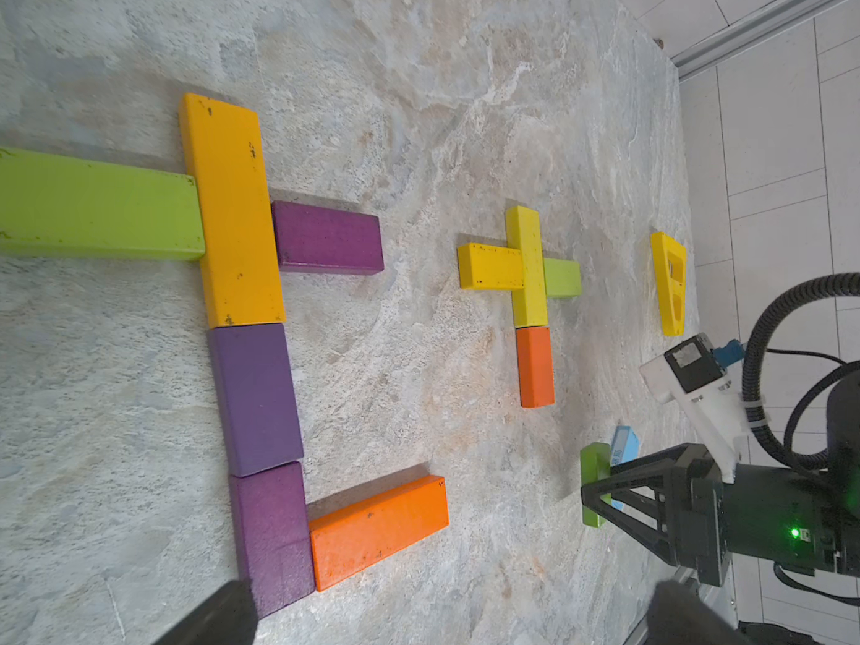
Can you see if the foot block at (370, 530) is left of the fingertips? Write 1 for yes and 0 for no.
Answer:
1
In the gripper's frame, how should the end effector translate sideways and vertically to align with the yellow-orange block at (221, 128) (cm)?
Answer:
The gripper should go 10 cm left and 9 cm up.
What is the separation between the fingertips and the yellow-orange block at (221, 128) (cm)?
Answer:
19 cm away.
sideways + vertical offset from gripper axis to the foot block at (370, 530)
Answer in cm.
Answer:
The sideways and vertical offset from the gripper's axis to the foot block at (370, 530) is 4 cm left and 8 cm down.
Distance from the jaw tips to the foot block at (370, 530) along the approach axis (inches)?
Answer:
4 in more.
